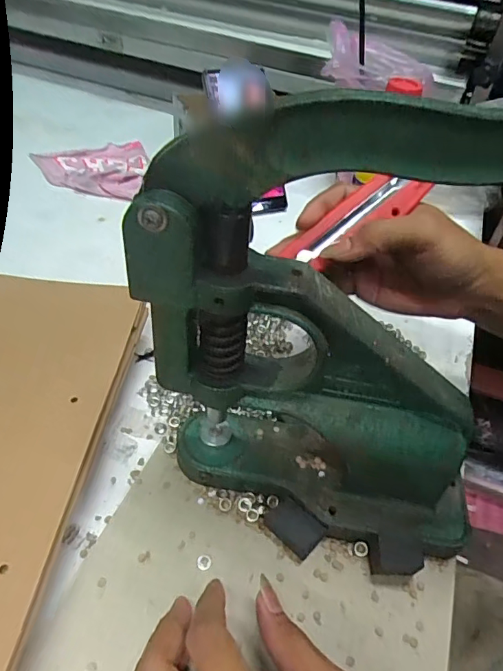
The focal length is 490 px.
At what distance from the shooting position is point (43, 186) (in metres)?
0.588

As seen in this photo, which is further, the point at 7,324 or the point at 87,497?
the point at 7,324

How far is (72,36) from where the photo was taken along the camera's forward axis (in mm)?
767

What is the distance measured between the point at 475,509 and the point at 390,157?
3.639ft

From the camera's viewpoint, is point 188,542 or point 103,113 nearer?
point 188,542

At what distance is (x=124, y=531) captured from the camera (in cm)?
30.0

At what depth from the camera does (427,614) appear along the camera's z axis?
0.283 metres

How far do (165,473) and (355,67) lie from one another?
472mm

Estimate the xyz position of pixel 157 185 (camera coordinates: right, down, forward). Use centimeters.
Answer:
(-3.8, -6.1, 19.8)

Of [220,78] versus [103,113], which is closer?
[220,78]

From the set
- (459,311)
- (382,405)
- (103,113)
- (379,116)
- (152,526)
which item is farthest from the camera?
(103,113)

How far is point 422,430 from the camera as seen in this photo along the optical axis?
0.274m

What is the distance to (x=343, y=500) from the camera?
30.6 centimetres

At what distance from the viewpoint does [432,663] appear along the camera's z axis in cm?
26.5

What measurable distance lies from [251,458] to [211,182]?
0.189 metres

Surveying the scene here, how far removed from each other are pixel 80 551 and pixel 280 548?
12.1 cm

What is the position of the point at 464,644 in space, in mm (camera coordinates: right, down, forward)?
(157, 227, 357)

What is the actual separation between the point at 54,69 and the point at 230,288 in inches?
33.71

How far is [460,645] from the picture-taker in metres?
0.356

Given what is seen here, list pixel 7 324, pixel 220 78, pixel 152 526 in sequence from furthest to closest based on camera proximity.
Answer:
pixel 220 78
pixel 7 324
pixel 152 526

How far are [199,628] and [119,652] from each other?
7.1 centimetres

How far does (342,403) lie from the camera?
276mm

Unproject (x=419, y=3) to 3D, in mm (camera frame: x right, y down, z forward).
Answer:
(220, -436, 638)
